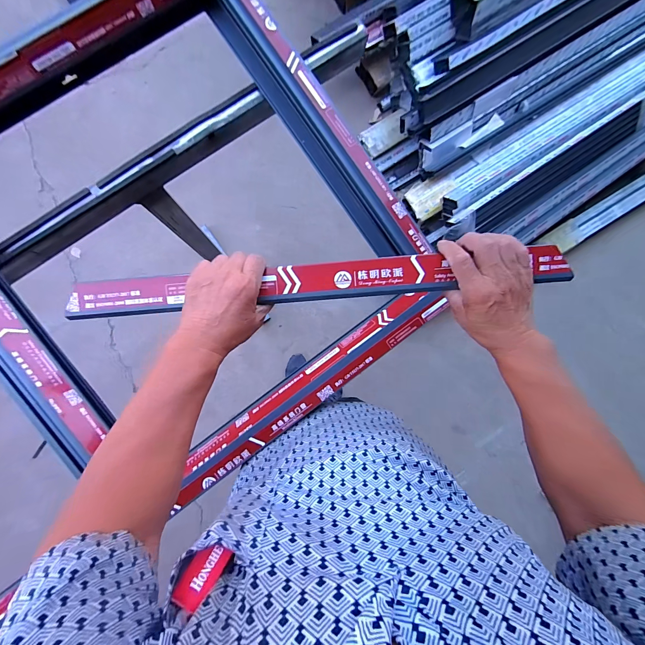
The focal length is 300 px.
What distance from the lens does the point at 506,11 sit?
111.2 cm

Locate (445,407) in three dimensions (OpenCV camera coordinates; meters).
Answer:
(0.618, 0.426, 1.493)

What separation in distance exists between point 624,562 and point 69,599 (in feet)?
1.446

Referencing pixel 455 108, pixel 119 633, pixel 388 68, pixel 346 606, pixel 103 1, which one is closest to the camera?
pixel 346 606

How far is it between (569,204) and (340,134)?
51.09 inches

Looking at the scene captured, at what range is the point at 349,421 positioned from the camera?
410 millimetres

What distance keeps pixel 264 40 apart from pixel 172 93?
1254 millimetres

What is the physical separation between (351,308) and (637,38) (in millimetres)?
1675

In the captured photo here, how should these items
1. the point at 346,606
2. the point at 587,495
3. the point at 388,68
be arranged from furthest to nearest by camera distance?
1. the point at 388,68
2. the point at 587,495
3. the point at 346,606

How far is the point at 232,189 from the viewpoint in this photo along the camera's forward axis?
50.37 inches

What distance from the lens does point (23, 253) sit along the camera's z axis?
0.526 meters

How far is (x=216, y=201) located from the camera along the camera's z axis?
1271mm

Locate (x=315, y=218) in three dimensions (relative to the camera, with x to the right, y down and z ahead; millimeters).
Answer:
(-34, -488, 1443)

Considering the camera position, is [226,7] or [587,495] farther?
[226,7]

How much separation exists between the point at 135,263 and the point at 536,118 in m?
1.874

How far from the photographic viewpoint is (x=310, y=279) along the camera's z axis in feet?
1.309

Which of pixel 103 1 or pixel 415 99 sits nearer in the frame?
pixel 103 1

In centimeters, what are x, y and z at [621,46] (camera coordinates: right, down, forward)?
(127.5, -117.2, 133.0)

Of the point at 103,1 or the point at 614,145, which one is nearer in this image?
the point at 103,1

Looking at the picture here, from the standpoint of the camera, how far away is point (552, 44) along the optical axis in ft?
3.982

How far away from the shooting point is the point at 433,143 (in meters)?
1.263

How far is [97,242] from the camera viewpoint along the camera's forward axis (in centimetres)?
128.8

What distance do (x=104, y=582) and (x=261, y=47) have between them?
73.6 centimetres
